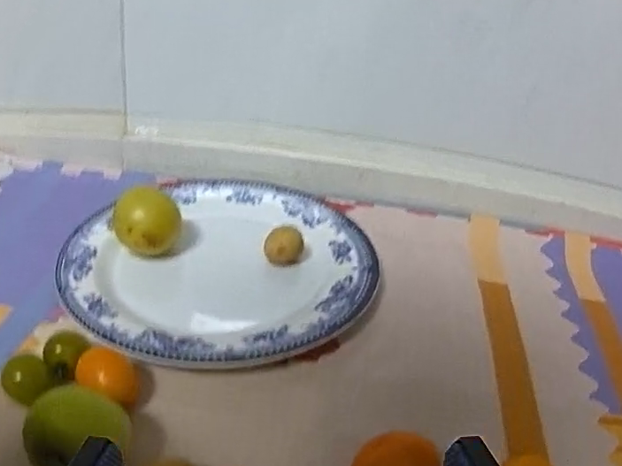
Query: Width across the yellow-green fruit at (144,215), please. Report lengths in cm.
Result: roughly 4.8 cm
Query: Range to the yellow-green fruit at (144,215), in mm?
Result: About 354 mm.
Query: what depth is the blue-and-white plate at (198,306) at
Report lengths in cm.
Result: Around 34.1 cm.
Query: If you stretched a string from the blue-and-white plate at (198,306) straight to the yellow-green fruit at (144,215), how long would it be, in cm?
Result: They're about 7.3 cm apart.
